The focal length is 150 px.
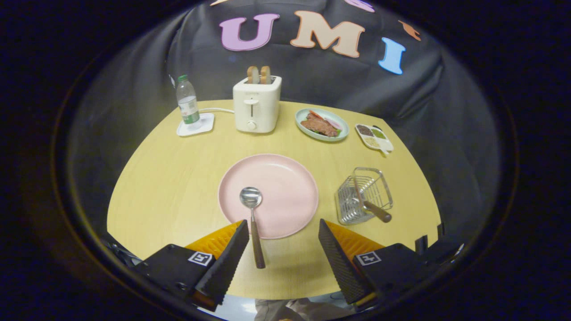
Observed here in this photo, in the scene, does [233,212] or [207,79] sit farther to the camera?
[207,79]

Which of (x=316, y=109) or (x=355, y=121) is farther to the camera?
(x=355, y=121)

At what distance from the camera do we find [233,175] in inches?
11.70

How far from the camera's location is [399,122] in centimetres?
74.6

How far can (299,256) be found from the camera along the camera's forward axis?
212 millimetres

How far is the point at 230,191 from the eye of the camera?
0.277 meters

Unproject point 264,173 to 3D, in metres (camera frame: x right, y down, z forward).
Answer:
(-0.055, 0.017, 0.323)

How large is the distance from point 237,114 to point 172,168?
9.63 inches

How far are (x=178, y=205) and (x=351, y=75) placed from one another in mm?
909

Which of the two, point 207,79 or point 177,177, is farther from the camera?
point 207,79

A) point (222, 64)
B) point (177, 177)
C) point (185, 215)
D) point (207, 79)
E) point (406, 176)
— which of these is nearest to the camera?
point (185, 215)

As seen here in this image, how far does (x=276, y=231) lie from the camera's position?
23.9cm

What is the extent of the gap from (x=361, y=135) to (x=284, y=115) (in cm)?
30.7

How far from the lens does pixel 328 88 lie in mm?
643

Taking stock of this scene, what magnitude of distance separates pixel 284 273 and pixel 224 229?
16.9cm

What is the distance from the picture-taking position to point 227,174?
0.283 m

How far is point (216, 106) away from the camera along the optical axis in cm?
51.9

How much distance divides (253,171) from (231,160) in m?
0.073

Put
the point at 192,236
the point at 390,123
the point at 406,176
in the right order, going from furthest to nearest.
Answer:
the point at 390,123
the point at 406,176
the point at 192,236

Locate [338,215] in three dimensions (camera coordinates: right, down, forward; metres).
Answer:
(0.102, 0.115, 0.276)

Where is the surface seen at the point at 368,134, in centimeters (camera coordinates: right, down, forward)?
(32.6, -15.2, 52.3)

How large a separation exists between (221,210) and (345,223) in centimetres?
23.5

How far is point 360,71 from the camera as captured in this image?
0.528 meters
